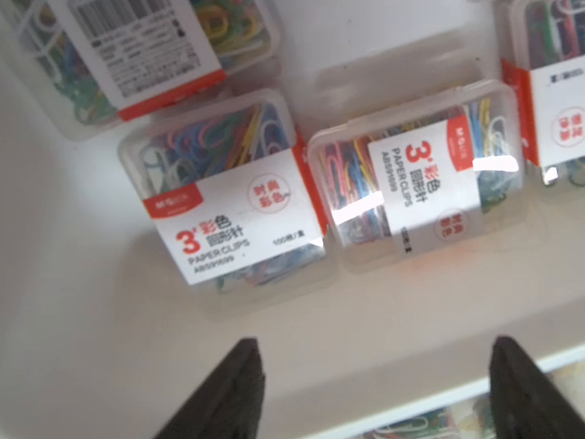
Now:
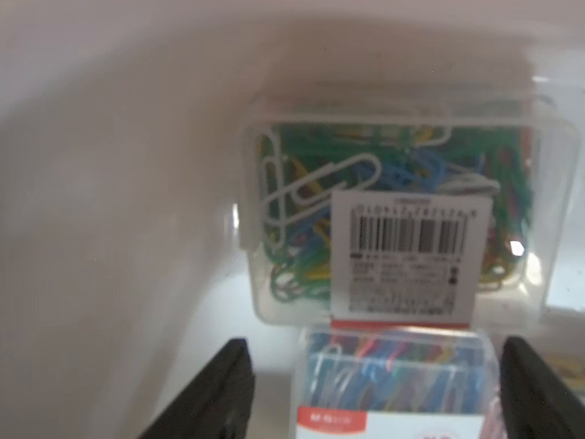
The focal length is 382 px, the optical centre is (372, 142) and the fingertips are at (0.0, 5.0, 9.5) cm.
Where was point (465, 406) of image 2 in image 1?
[270, 146]
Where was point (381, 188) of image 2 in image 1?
out of view
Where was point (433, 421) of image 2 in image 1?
[251, 169]
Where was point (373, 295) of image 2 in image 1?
[132, 73]
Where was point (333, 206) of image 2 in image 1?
[52, 6]
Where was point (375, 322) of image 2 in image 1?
[152, 99]
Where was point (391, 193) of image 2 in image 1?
out of view
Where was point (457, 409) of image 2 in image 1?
[265, 152]
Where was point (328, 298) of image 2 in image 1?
[102, 92]
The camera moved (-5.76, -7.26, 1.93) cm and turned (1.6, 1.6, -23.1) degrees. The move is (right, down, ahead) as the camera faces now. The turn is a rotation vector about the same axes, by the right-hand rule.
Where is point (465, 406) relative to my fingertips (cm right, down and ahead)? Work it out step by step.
Match in image 1: (270, 146)
Lens distortion: small
With the camera's turn undone = (270, 146) rotated by (-1.6, -1.6, 23.1) degrees = (263, 114)
Disparity in y = 114 − 406 = -292 px
Pixels from centre = 114 − 142 = -28 px
Depth = (focal length × move down − pixels from centre × move ahead) ÷ disparity = (382 × (-7.26) − (-28) × 1.93) ÷ (-292) = (-2773.32 − (-54.04)) ÷ (-292) = -2719.28 ÷ (-292) = 9.3 cm
Right of the camera ≈ 2.3 cm
Down from the camera ≈ 6.0 cm
Offset = (right, down, depth) − fingertips = (2.3, 6.0, 9.3) − (0.0, 5.0, 9.5) = (2.3, 1.0, -0.2) cm
Between the fingers? maybe
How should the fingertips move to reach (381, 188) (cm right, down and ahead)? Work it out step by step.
Match in image 1: out of view, so can't triangulate
Depth ≈ 8.0 cm
Right of the camera = (x − centre x) × depth ÷ focal length = (381 − 372) × 8.0 ÷ 382 = 0.2 cm
Down from the camera = (y − centre y) × depth ÷ focal length = (188 − 142) × 8.0 ÷ 382 = 1.0 cm
Offset = (right, down, depth) − fingertips = (0.2, 1.0, 8.0) − (0.0, 5.0, 9.5) = (0.2, -4.0, -1.5) cm
Between the fingers? no
